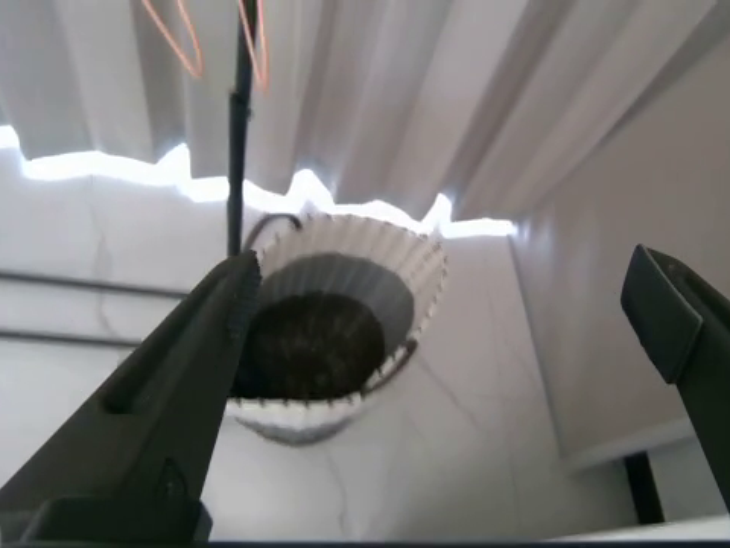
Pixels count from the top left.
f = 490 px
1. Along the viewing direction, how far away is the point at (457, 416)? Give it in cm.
Maybe 129.2 centimeters.
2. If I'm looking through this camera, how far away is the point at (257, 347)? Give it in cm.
That's 119.5 centimeters.
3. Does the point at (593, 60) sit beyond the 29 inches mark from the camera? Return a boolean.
True
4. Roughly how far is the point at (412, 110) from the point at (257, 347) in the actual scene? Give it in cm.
That's roughly 70.8 centimeters.
